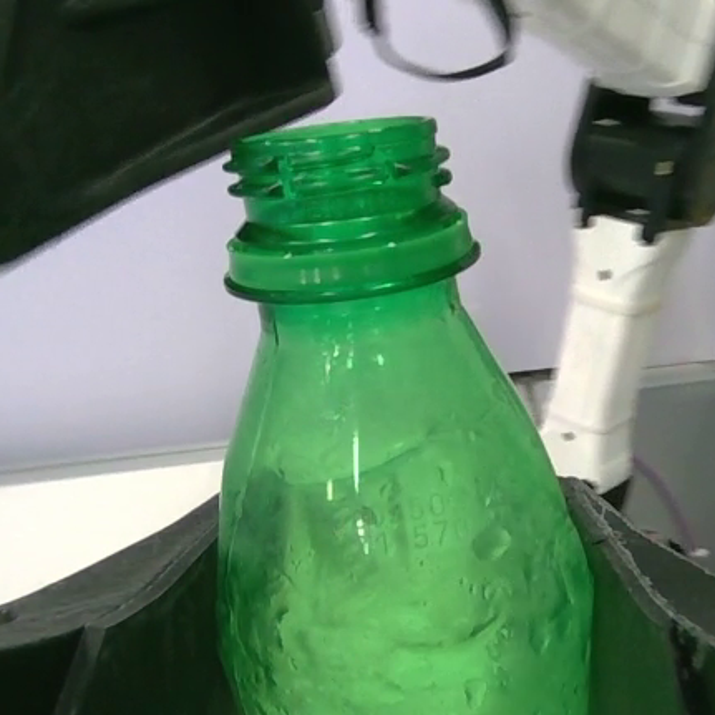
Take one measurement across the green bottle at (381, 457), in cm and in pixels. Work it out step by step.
Physical size ≈ 4.5 cm
Endpoints: (228, 457), (546, 457)
Size in the image = 546 - 228 = 318 px
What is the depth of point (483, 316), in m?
0.828
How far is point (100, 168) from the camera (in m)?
0.094
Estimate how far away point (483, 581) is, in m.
0.091
